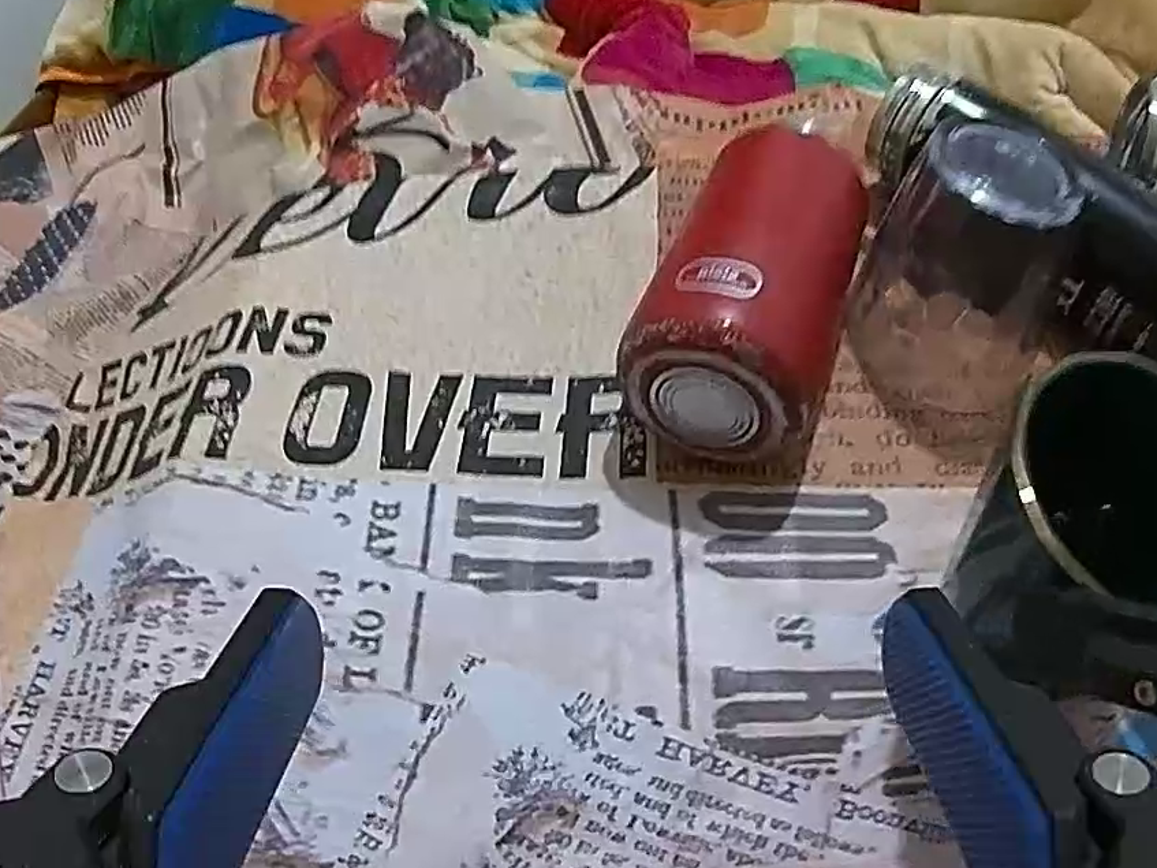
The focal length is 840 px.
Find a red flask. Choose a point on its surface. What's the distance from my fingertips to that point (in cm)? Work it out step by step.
Where the fingertips would meet: pixel (603, 599), depth ≈ 13.1 cm
Red flask: pixel (726, 353), depth ≈ 22.1 cm
Ahead = object depth − fingertip depth = 22.1 − 13.1 = 9.0 cm
Right of the fingertips ≈ 3.2 cm
Down from the fingertips ≈ -4.2 cm
Total distance = √(ahead² + right² + down²) = √(9.0² + 3.2² + (-4.2)²) = 10.4 cm
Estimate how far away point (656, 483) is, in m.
0.259
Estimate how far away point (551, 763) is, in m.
0.201
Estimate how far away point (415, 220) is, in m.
0.344
